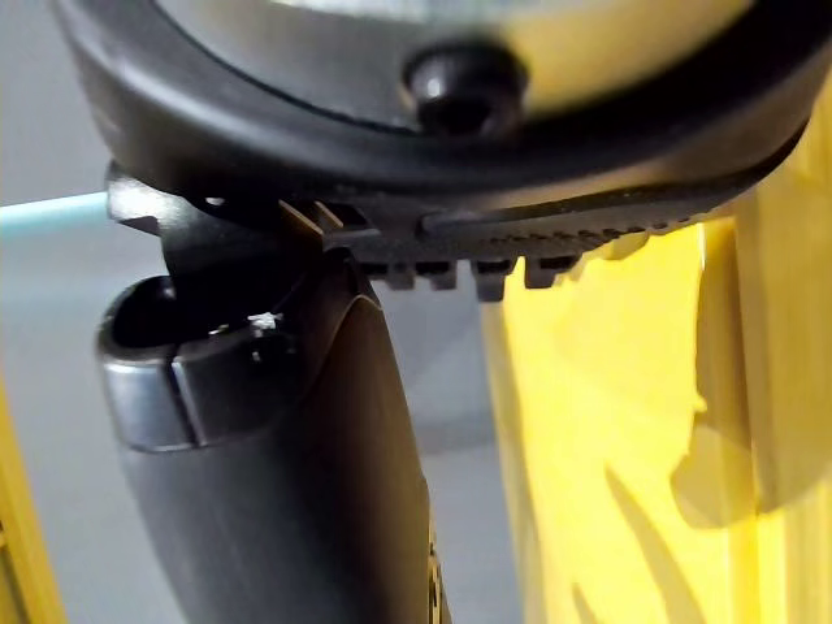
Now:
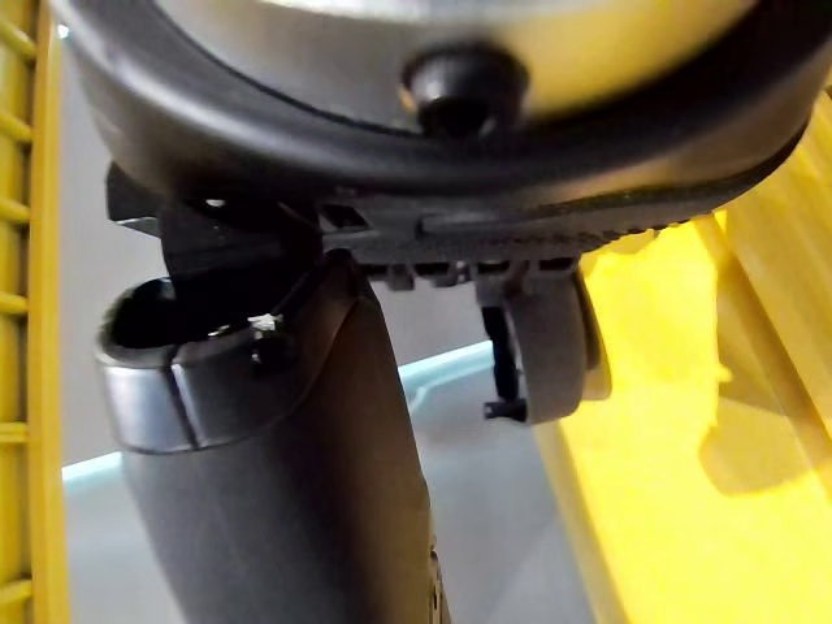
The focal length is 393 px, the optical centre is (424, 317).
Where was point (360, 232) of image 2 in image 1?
on the gripper
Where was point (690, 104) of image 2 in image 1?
on the gripper
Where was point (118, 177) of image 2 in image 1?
on the gripper
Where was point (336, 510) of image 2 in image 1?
on the gripper
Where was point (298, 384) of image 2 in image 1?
on the gripper
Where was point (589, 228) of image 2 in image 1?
on the gripper
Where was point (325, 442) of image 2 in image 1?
on the gripper
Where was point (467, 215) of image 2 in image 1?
on the gripper
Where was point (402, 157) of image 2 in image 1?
moved
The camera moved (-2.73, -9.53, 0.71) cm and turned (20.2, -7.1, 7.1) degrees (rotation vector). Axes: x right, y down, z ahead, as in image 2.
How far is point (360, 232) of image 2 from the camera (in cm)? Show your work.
In image 1: it moves with the camera, so can't triangulate
Depth ≈ 7.5 cm
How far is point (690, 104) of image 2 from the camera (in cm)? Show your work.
In image 1: it moves with the camera, so can't triangulate
Depth ≈ 5.4 cm
